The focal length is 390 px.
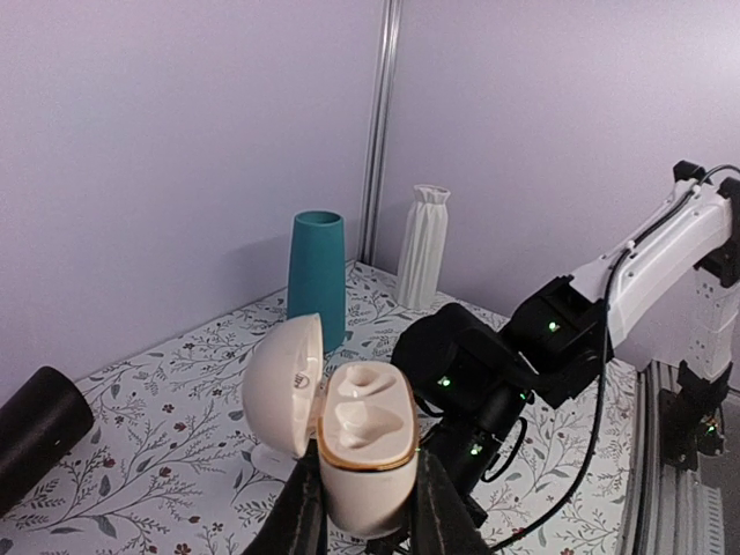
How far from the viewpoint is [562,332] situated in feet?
0.89

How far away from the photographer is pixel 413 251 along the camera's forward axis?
2.442 feet

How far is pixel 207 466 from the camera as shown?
0.39 meters

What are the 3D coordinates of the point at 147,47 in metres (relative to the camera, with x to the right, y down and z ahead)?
(-0.292, -0.299, 0.412)

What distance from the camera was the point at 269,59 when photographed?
1.925 feet

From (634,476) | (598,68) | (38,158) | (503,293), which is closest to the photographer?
(38,158)

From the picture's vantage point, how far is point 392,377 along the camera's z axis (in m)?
0.09

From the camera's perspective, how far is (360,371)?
0.313 feet

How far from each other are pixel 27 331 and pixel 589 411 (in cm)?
82.8

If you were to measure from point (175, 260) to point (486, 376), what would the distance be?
0.50 meters

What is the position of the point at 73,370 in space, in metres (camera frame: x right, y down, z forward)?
(-0.431, 0.145, 0.458)

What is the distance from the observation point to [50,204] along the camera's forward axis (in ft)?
1.24

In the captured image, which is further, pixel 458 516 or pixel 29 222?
pixel 29 222

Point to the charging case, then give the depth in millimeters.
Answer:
(364,445), 75 millimeters

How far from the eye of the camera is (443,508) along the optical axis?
0.06m

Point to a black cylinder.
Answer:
[35, 428]

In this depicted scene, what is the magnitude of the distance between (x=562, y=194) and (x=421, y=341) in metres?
0.59

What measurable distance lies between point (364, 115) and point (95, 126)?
59.2 cm

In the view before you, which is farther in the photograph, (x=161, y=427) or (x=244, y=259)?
(x=244, y=259)
